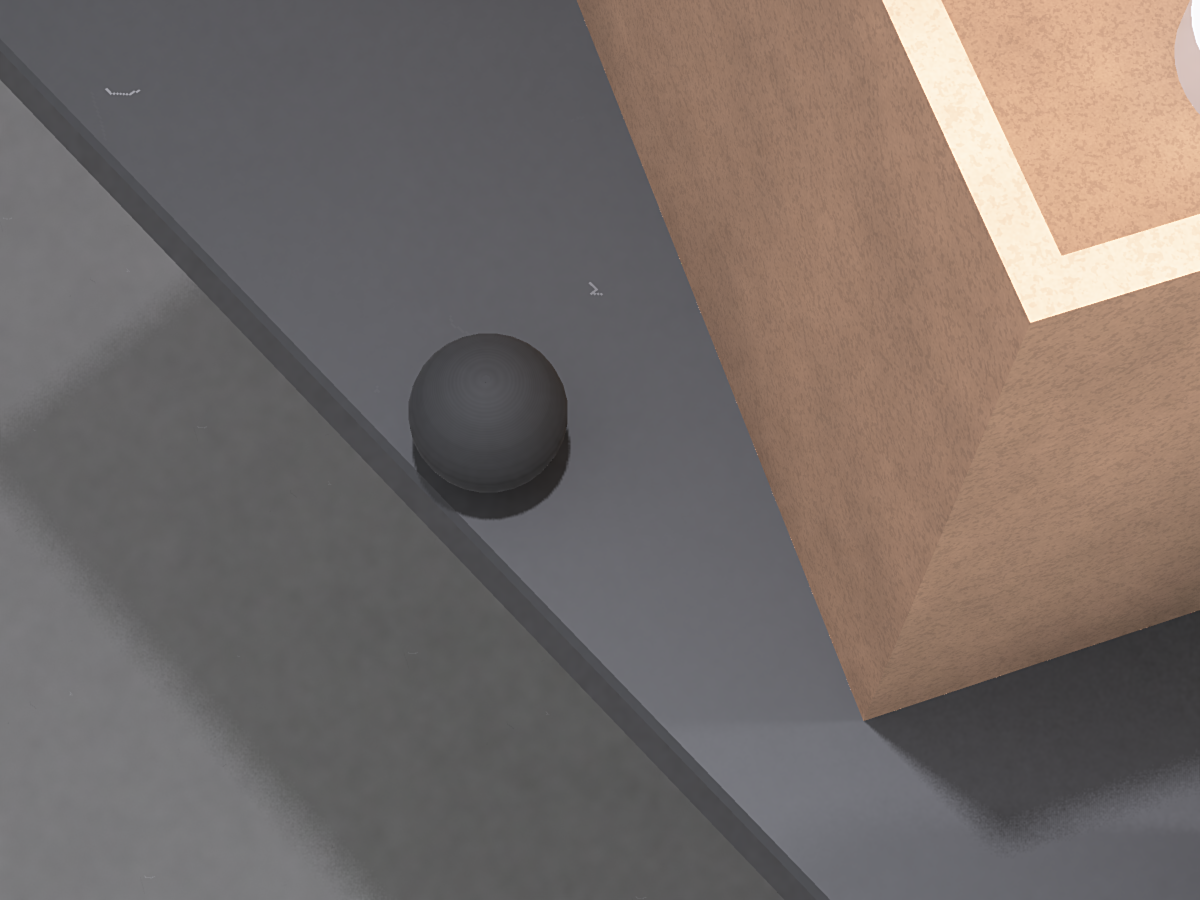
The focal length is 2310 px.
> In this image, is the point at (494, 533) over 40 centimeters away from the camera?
Yes.
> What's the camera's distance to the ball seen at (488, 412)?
From where the picture was taken, the ball seen at (488, 412) is about 55.5 centimeters away.
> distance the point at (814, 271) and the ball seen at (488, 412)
The distance separating the point at (814, 271) and the ball seen at (488, 412) is roughly 10.6 centimeters.
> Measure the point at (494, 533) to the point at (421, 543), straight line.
As the crow flies, the point at (494, 533) to the point at (421, 543) is 75.7 centimeters.
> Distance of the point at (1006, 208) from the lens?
The distance between the lens and the point at (1006, 208) is 37.2 centimeters.
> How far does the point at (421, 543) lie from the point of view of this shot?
The point at (421, 543) has a depth from the camera of 133.7 centimeters.
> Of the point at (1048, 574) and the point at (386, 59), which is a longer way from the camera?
Between the point at (1048, 574) and the point at (386, 59), the one lying at greater depth is the point at (386, 59).
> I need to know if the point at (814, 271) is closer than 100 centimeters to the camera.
Yes.
